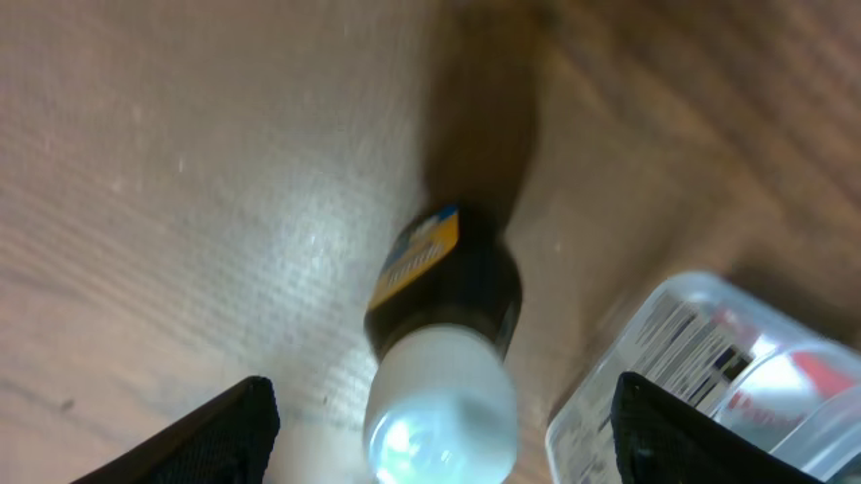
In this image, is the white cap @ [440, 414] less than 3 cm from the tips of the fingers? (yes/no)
Yes.
